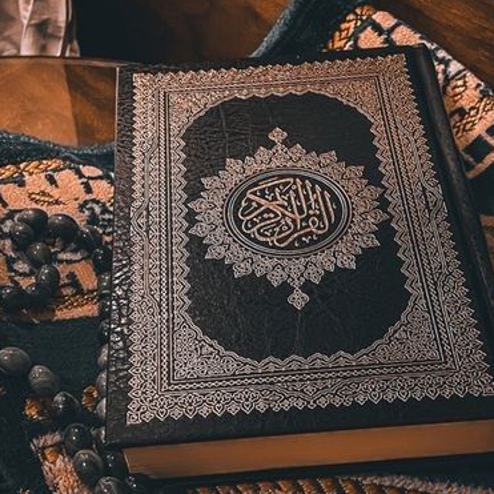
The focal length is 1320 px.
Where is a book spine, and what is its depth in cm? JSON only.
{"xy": [473, 236], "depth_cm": 53.6}
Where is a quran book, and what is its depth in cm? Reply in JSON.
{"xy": [301, 273], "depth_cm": 52.6}
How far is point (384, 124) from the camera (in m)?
0.59
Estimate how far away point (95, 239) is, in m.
0.60
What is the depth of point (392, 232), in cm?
54.1
